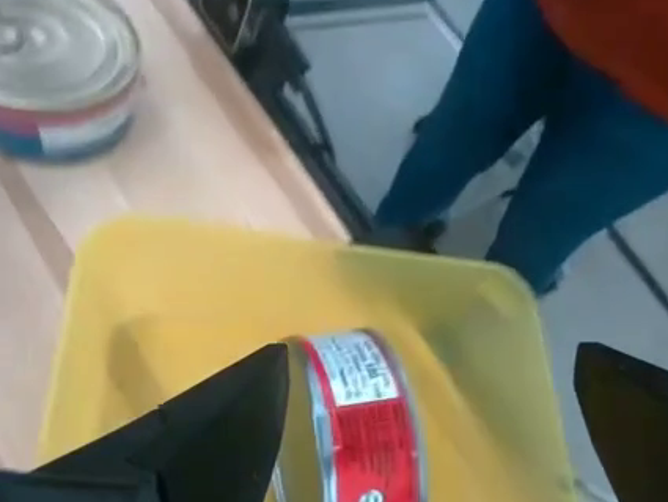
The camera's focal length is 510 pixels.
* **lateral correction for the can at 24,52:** Left.
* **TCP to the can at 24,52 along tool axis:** 0.14 m.
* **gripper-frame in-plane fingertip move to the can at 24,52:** Left by 0.17 m, then up by 0.07 m.
